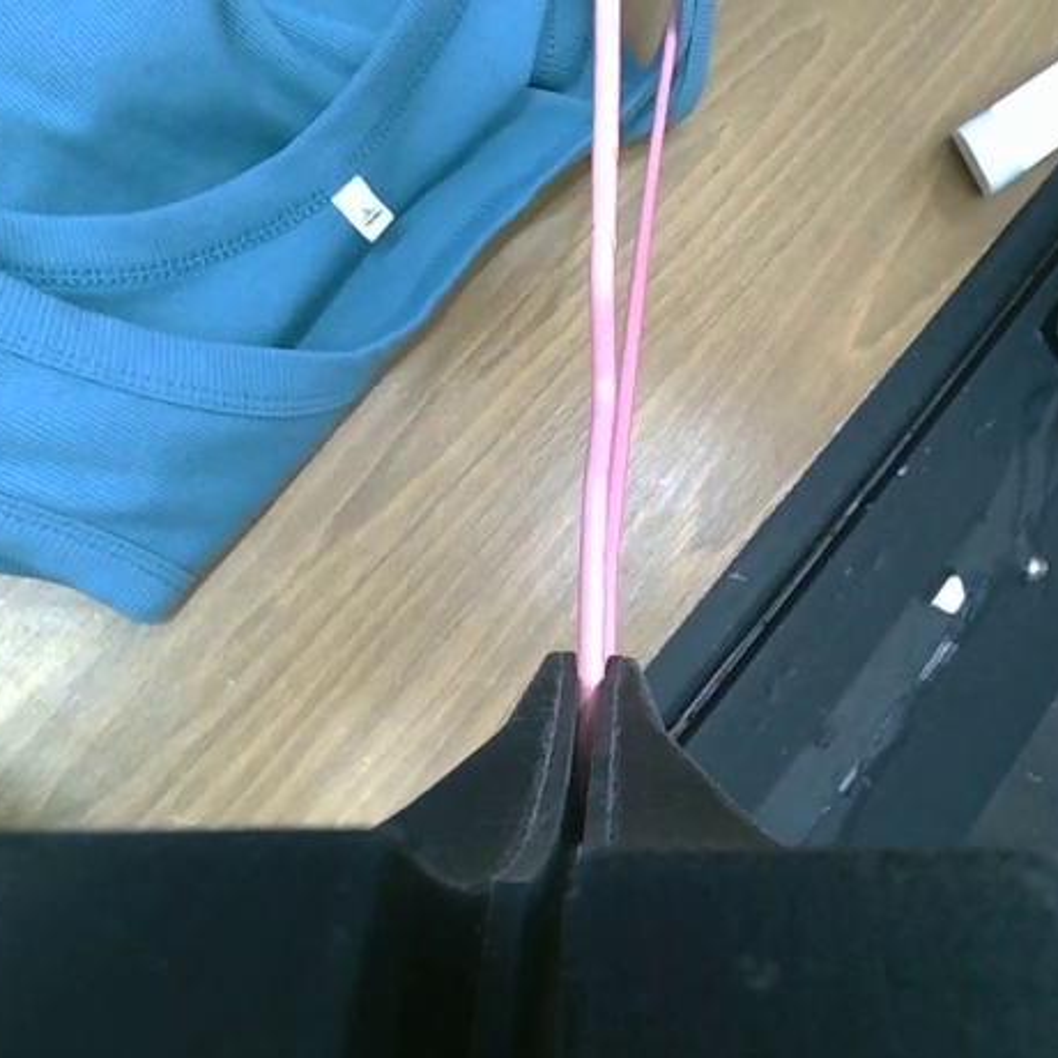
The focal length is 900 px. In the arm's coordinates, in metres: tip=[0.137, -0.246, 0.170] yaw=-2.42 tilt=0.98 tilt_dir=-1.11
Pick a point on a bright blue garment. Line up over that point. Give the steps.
Bright blue garment: at (180, 162)
Spot straight below the gripper: (439, 647)
Gap right in the image ≈ -0.078 m
Gap up in the image ≈ 0.137 m
Image right, in the arm's axes = (cos(yaw), sin(yaw)) = (cos(-2.42), sin(-2.42)) = (-0.751, -0.661)
Image up, in the arm's axes = (-sin(yaw), cos(yaw)) = (0.661, -0.751)
Move = gap right × image right + gap up × image up = -0.078 × (-0.751, -0.661) + 0.137 × (0.661, -0.751) = (0.149, -0.051) m
Target = tip + move = (0.137, -0.246) + (0.149, -0.051) = (0.286, -0.297) m
Length of the move = √(0.149² + (-0.051)²) = 0.157 m
Lined up before the move (within 0.02 m)? 0.157 ≥ 0.02, so no
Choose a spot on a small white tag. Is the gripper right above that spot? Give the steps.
Small white tag: at (359, 205)
Spot straight below the gripper: (439, 647)
Gap right in the image ≈ -0.029 m
Gap up in the image ≈ 0.135 m
Image right, in the arm's axes = (cos(yaw), sin(yaw)) = (cos(-2.42), sin(-2.42)) = (-0.751, -0.661)
Image up, in the arm's axes = (-sin(yaw), cos(yaw)) = (0.661, -0.751)
Move = gap right × image right + gap up × image up = -0.029 × (-0.751, -0.661) + 0.135 × (0.661, -0.751) = (0.111, -0.082) m
Target = tip + move = (0.137, -0.246) + (0.111, -0.082) = (0.248, -0.328) m
Length of the move = √(0.111² + (-0.082)²) = 0.138 m
Lined up (within 0.02 m)? 0.138 ≥ 0.02, so no
